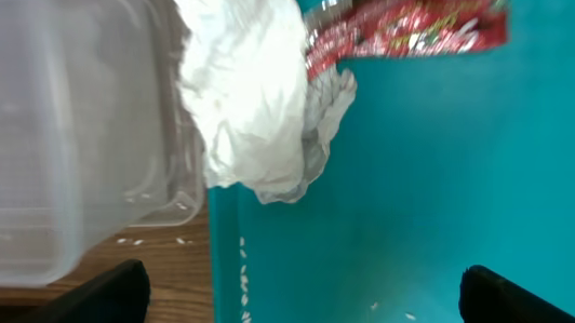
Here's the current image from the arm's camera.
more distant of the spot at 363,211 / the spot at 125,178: The spot at 125,178.
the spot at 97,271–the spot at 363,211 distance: 22.3 centimeters.
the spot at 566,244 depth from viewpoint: 20.2 centimeters.
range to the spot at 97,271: 29.5 centimeters.
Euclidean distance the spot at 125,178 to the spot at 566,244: 30.1 centimeters.
